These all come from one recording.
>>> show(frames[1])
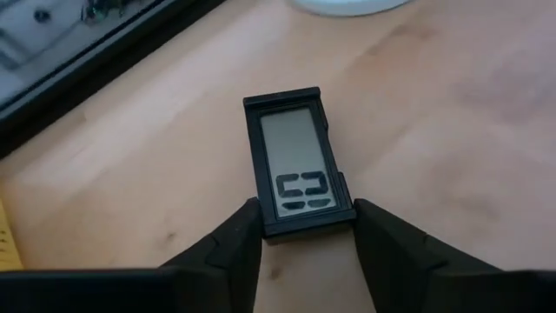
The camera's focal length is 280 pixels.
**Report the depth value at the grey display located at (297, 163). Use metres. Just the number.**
0.105

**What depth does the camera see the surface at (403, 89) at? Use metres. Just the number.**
0.132

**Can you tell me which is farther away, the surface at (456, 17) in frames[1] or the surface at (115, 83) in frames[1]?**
surface at (115, 83) in frames[1]

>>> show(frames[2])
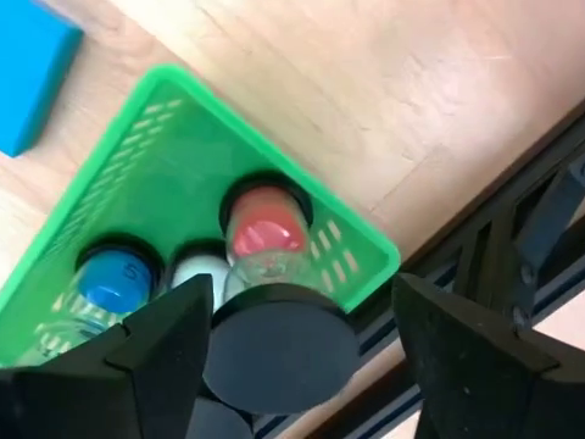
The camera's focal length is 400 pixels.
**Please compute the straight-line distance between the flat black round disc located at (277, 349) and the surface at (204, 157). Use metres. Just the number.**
0.119

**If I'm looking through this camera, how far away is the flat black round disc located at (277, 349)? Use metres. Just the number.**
0.102

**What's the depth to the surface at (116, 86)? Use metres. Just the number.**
0.177

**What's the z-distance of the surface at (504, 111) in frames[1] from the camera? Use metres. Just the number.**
0.116

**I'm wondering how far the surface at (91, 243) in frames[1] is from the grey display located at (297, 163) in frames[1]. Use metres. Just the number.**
0.103

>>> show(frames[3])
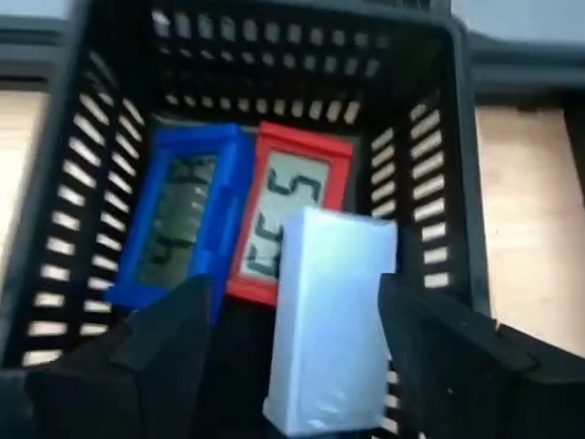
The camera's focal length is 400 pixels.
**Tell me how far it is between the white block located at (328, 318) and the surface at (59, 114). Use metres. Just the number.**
0.091

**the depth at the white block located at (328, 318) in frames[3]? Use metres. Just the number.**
0.116

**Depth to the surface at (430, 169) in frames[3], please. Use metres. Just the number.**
0.125

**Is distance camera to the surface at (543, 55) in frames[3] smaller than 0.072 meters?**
No

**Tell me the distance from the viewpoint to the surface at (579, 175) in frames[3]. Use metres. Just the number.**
0.181

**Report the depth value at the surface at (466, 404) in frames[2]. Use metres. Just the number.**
0.076

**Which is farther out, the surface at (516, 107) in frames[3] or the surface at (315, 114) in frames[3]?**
surface at (516, 107) in frames[3]

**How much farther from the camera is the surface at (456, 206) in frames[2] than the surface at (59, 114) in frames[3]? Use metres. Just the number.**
0.129

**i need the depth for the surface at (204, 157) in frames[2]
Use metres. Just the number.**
0.194

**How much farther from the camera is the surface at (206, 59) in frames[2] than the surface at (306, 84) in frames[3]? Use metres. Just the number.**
0.033

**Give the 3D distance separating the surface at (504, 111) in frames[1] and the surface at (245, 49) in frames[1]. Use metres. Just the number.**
0.134

